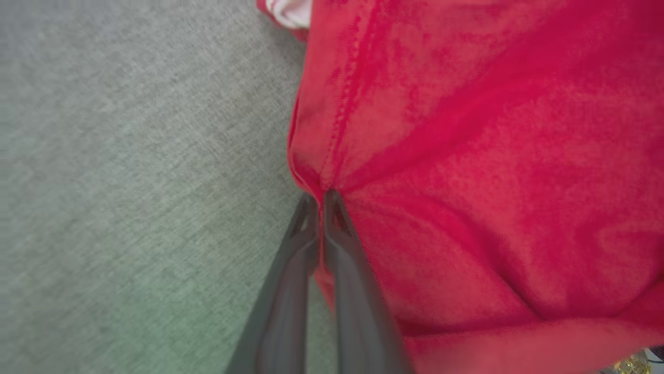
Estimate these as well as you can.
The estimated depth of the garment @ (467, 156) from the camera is 100 mm.
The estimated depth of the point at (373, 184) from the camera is 96 mm.
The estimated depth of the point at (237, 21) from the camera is 88 mm.
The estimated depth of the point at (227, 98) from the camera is 88 mm.
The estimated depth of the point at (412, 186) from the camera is 96 mm.
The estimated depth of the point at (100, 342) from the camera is 83 mm.
